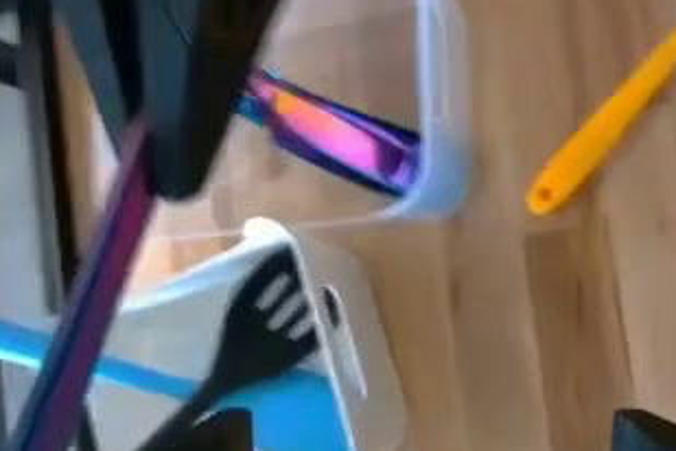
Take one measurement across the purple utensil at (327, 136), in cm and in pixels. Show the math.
Physical size ≈ 3.4 cm
Opposite edges: (316, 165), (341, 104)
Size in pixels = sqrt((341 - 316)^2 + (165 - 104)^2) = 66 px
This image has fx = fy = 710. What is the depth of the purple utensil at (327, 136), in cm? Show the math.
Depth = focal length * physical size / size in pixels = 710 * 3.4 / 66 = 36.6 cm
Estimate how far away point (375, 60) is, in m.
0.407
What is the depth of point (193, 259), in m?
0.471
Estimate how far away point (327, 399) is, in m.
0.388
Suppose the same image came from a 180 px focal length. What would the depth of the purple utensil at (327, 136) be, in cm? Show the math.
Depth = focal length * physical size / size in pixels = 180 * 3.4 / 66 = 9.3 cm
